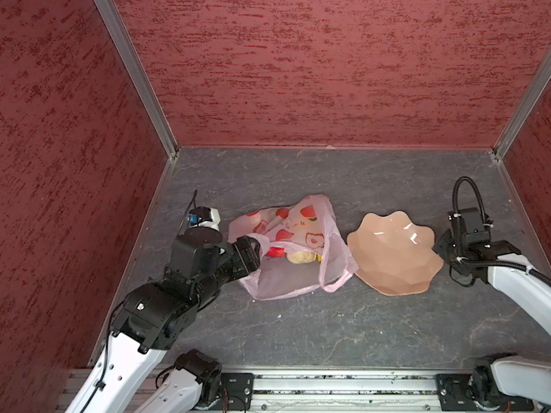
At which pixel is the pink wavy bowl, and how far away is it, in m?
(393, 254), 0.973 m
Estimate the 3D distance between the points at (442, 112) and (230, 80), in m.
0.69
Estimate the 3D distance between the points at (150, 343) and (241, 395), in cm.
40.1
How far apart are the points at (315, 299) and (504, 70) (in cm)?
86.6
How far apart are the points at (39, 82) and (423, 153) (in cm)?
108.1
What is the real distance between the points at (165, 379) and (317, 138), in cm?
85.3
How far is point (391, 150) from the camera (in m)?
1.25
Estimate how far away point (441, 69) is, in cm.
102.2
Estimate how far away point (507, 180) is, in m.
1.22
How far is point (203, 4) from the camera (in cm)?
87.9
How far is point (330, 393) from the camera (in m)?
0.77
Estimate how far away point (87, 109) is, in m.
0.83
